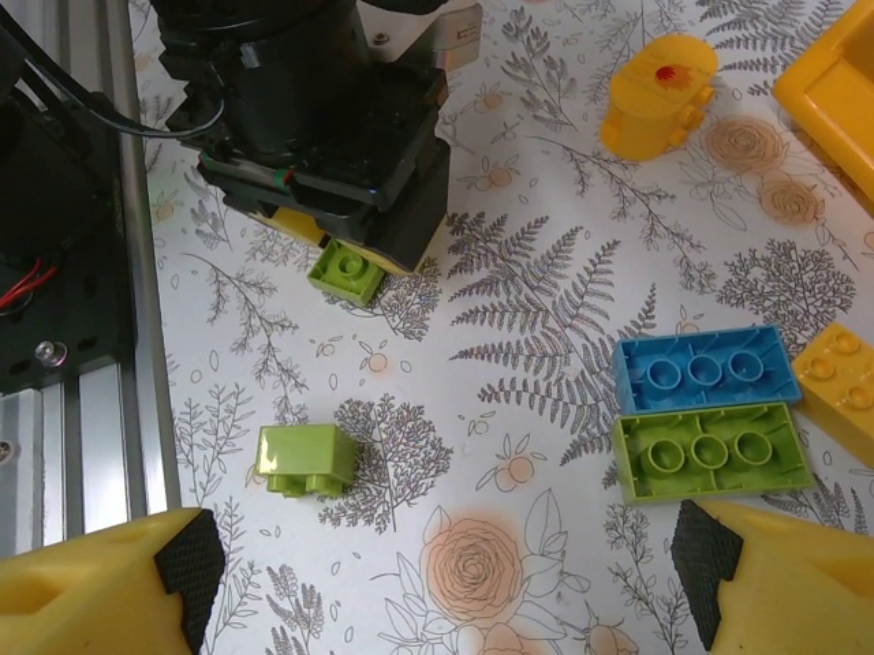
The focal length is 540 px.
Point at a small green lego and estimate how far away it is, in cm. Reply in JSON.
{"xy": [306, 457], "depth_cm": 20.5}
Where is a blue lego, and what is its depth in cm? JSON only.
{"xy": [703, 370], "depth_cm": 21.4}
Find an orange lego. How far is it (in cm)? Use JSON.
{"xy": [840, 385], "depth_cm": 20.4}
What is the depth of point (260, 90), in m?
0.158
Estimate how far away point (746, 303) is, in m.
0.243
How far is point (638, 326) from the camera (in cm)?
24.5
